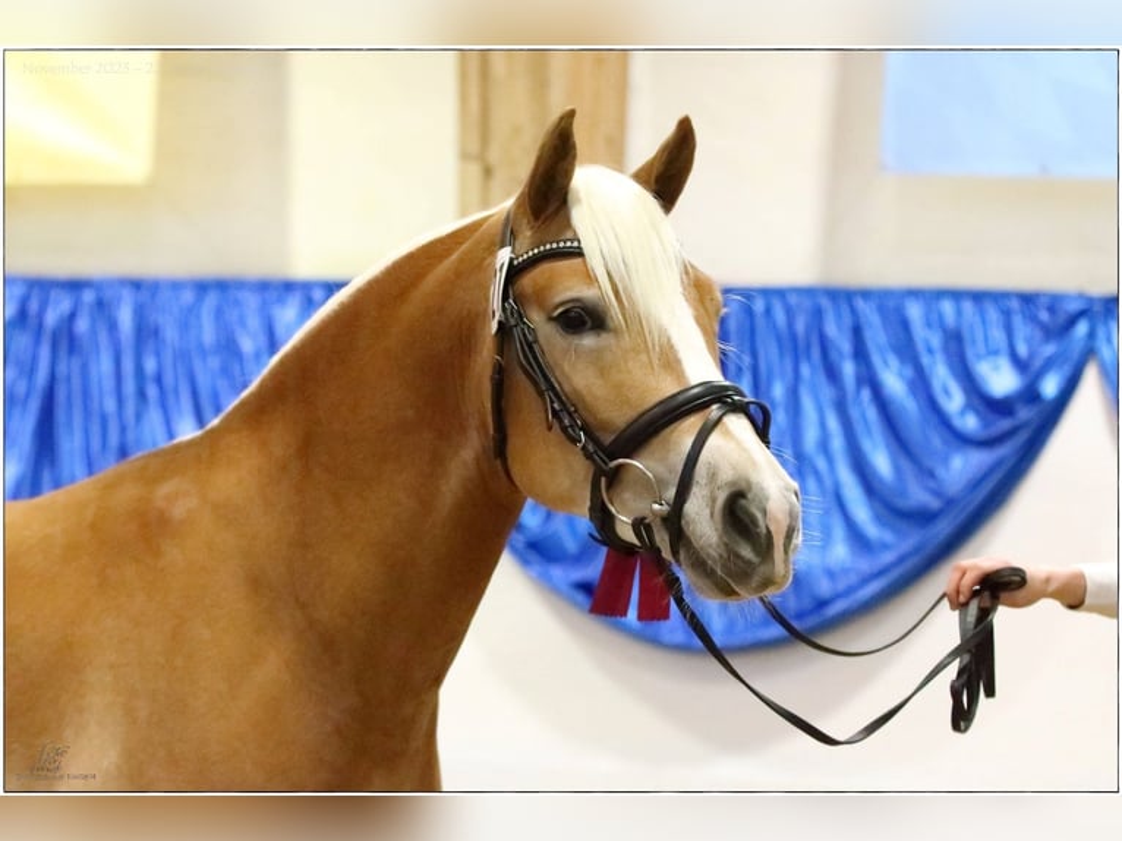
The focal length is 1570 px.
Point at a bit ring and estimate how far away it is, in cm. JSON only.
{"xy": [642, 469], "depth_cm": 178.3}
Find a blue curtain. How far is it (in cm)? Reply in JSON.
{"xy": [813, 358], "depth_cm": 245.1}
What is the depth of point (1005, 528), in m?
2.38
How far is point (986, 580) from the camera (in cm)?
215.9
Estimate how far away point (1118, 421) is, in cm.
230.8
